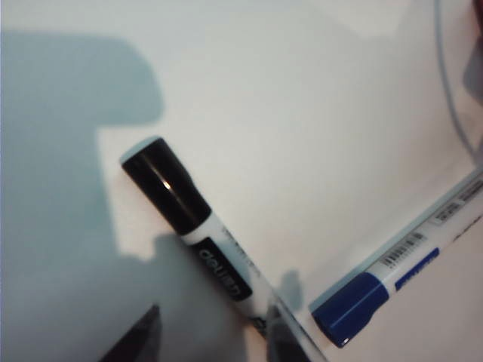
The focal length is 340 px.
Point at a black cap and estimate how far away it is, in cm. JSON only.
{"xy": [155, 167], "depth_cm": 11.0}
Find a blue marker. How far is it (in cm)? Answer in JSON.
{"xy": [348, 311], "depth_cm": 14.2}
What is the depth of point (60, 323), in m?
0.114
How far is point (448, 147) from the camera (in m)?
0.172
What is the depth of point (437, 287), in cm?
17.6
